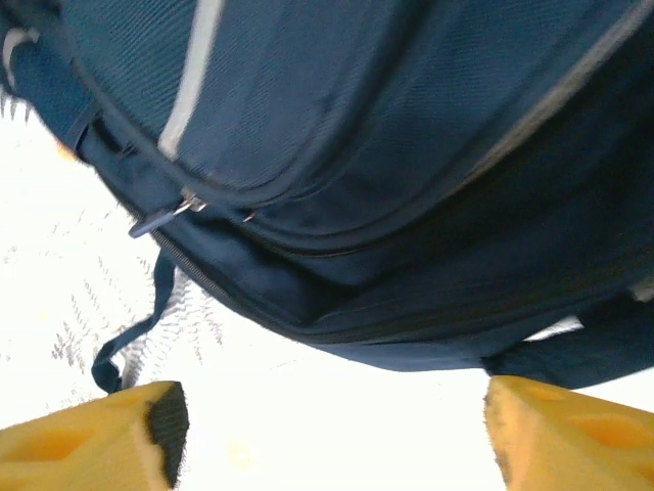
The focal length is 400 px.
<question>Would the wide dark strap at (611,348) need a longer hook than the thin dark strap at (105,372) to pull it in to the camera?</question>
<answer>No</answer>
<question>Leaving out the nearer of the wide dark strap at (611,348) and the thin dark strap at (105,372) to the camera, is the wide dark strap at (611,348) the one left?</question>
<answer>No</answer>
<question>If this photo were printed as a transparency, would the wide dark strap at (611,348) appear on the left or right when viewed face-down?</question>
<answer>Left</answer>
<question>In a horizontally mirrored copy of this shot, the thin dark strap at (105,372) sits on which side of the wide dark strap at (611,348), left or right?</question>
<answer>Right</answer>
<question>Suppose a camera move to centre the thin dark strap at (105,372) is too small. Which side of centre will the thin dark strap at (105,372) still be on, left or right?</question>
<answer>Left</answer>
